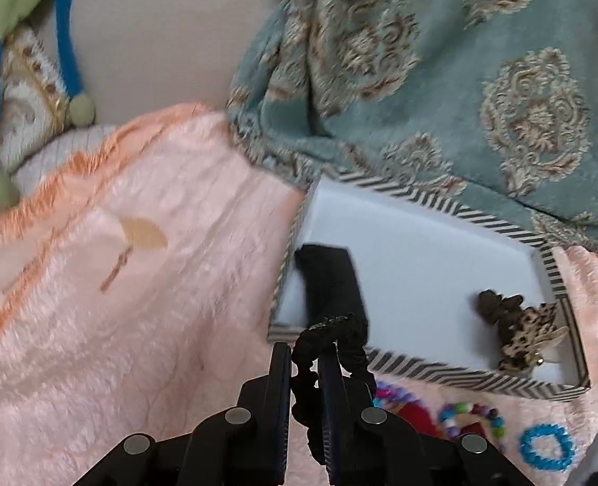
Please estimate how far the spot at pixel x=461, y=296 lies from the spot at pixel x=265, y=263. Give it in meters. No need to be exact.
Approximately 0.21 m.
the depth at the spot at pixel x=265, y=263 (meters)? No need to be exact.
Approximately 0.31 m.
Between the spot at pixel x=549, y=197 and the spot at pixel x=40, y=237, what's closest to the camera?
The spot at pixel x=40, y=237.
